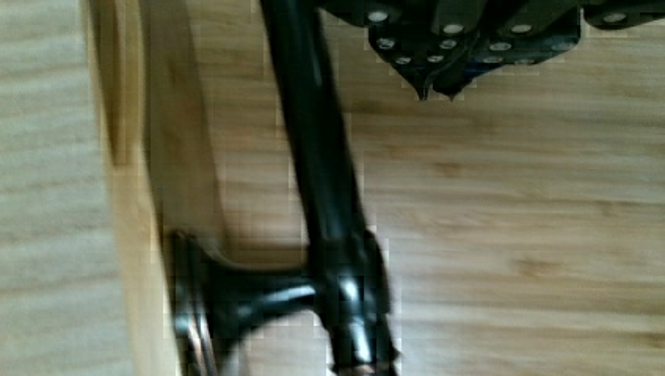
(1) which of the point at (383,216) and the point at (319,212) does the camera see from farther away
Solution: point at (383,216)
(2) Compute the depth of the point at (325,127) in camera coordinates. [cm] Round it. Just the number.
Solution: 17
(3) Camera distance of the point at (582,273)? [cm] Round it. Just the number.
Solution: 22
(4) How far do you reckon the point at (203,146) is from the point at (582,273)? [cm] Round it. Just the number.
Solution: 18
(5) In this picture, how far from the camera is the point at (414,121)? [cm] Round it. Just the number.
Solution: 23
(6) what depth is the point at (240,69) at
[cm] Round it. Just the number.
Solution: 23
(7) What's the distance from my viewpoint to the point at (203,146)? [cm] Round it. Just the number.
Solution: 21
